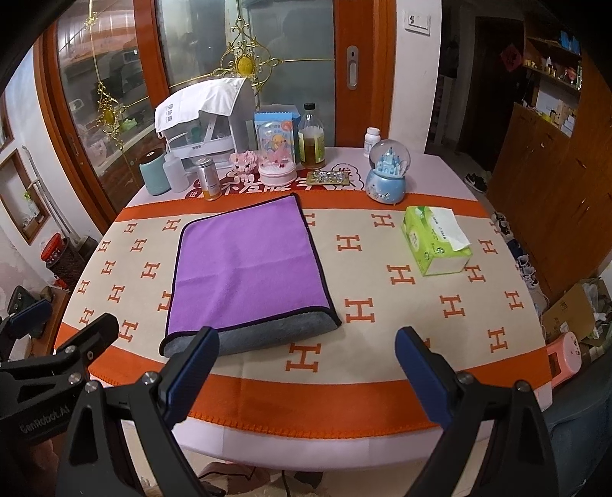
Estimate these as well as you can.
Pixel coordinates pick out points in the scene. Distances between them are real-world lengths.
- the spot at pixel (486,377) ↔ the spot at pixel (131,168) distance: 153 cm
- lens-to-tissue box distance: 38 cm
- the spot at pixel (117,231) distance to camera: 55 cm
